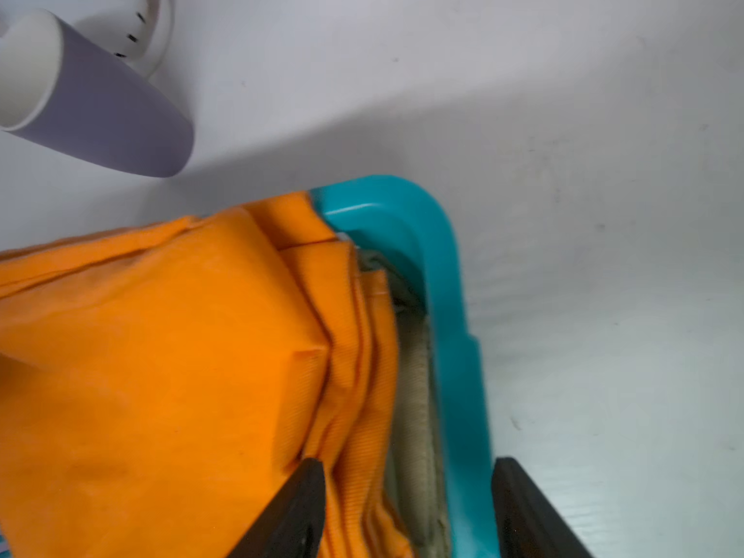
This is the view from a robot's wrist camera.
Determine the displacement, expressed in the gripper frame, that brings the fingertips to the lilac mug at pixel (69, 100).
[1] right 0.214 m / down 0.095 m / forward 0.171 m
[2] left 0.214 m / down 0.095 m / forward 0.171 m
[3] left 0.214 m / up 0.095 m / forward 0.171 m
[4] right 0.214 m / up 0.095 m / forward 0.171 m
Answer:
[3] left 0.214 m / up 0.095 m / forward 0.171 m
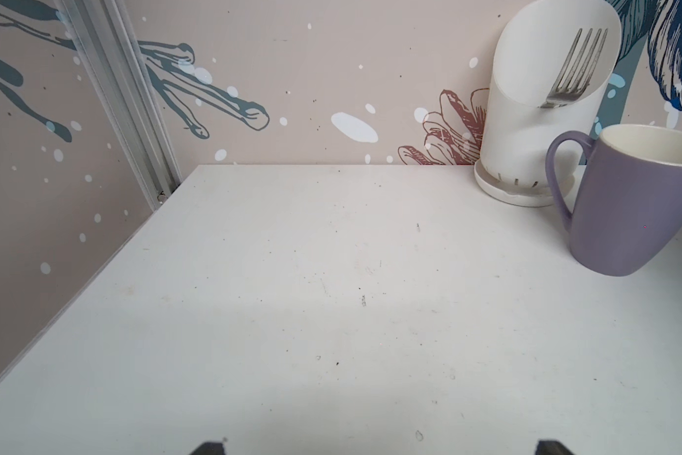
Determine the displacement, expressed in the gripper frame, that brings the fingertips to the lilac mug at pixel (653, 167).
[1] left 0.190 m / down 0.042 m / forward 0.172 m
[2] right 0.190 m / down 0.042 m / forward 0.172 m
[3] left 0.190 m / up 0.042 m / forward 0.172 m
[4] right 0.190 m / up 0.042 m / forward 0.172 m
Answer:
[4] right 0.190 m / up 0.042 m / forward 0.172 m
